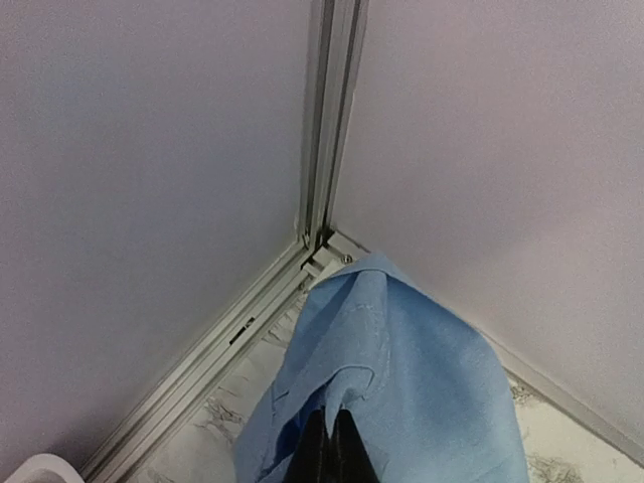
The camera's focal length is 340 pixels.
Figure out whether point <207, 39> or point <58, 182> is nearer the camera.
point <58, 182>

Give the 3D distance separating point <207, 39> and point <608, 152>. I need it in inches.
10.0

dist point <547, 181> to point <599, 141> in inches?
2.1

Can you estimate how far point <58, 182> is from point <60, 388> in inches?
6.9

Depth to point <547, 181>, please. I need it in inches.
8.2

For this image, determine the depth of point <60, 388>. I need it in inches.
7.7

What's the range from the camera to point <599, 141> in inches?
6.4

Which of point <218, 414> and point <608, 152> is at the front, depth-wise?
point <608, 152>

